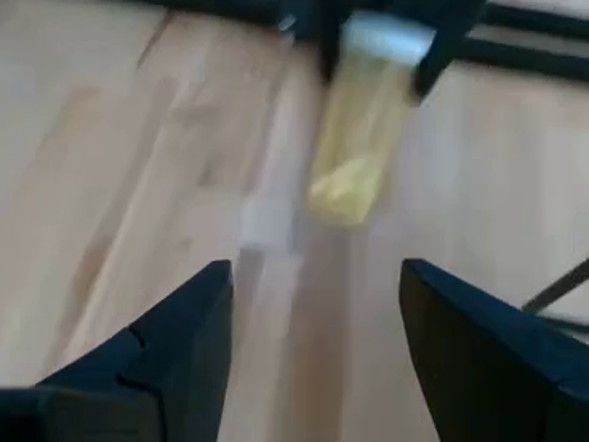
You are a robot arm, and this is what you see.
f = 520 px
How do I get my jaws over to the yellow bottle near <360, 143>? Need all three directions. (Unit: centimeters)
right: 1.5, up: 1.4, forward: 5.6

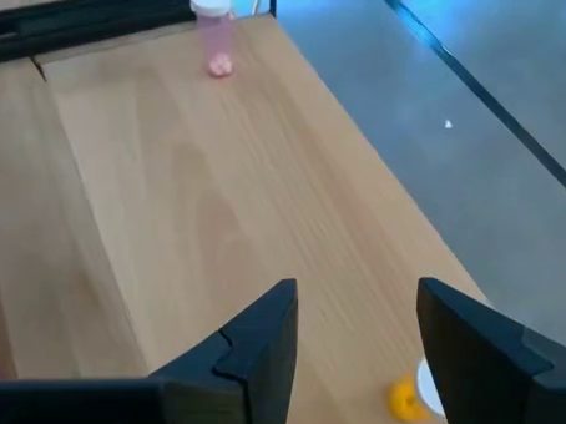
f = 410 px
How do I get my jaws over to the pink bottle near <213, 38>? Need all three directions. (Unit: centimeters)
left: 9.3, up: 8.1, forward: 22.9

